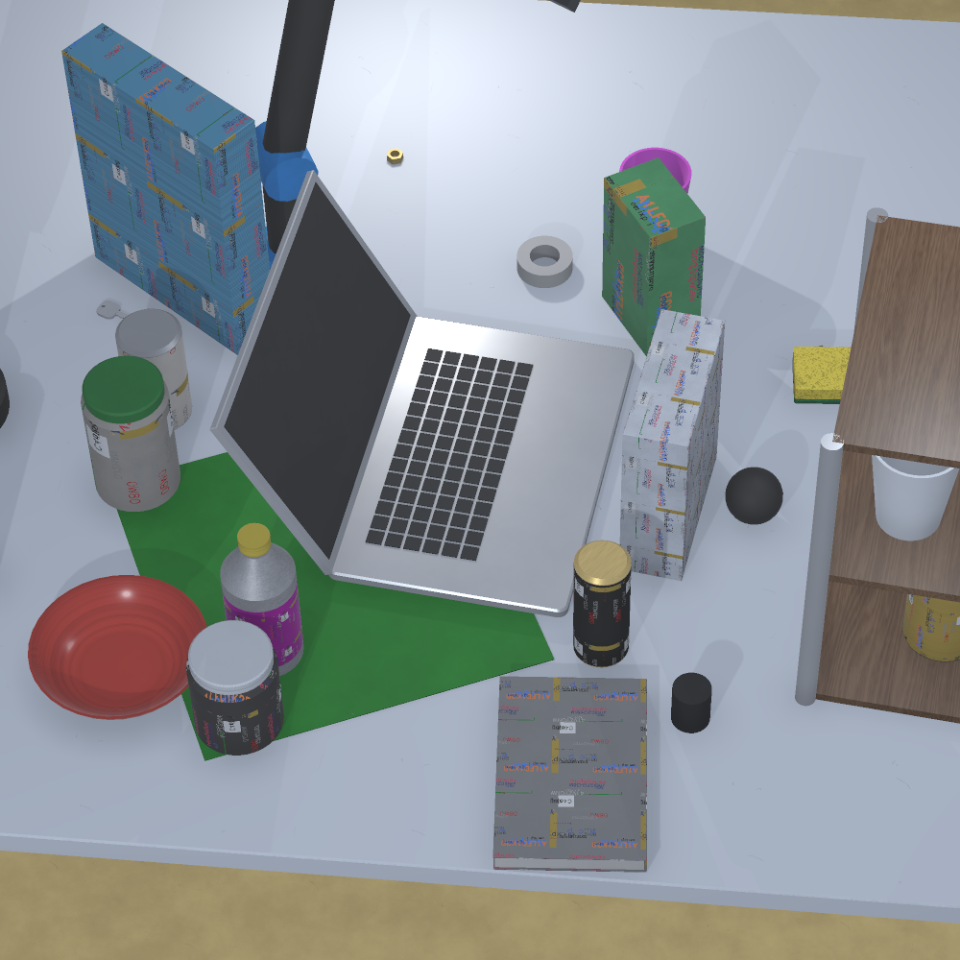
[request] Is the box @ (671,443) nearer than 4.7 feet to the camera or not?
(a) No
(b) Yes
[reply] (a)
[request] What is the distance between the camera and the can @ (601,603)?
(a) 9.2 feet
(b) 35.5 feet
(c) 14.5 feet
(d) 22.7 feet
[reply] (a)
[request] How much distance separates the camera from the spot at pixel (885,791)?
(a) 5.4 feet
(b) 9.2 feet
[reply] (b)
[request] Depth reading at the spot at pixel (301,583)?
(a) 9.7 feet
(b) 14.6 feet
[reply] (a)
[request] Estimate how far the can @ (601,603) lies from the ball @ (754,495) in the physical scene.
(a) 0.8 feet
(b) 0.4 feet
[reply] (a)
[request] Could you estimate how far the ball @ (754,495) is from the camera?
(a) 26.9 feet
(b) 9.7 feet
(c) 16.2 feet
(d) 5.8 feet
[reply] (b)
